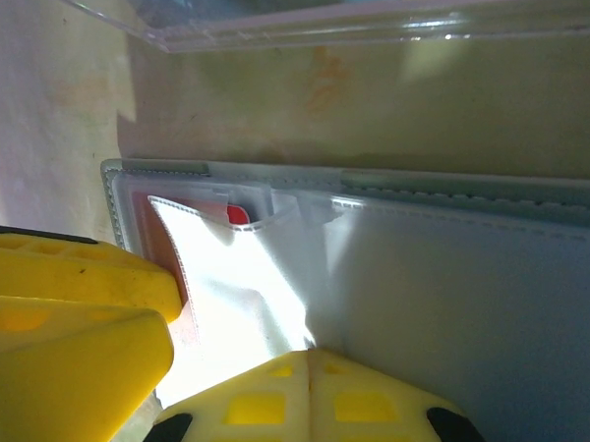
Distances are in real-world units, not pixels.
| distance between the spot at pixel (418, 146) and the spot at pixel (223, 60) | 5.1 cm |
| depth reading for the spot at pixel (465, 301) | 6.7 cm |
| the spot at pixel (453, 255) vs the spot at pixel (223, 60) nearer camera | the spot at pixel (453, 255) |
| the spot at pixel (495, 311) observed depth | 6.3 cm |
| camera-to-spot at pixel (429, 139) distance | 6.2 cm |
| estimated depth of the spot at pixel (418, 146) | 6.3 cm |
